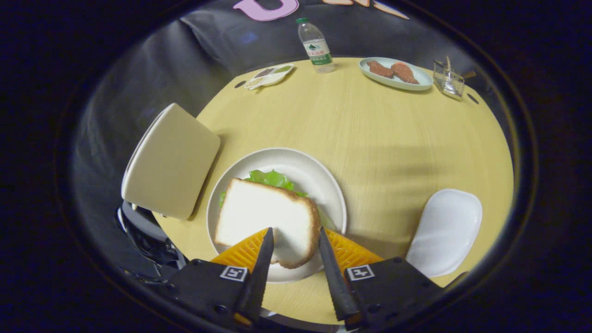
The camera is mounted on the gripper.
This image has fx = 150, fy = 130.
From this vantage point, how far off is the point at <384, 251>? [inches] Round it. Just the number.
6
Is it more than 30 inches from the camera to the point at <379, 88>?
nope
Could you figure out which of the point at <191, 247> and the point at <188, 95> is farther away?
point at <188, 95>
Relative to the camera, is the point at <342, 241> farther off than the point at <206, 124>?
nope
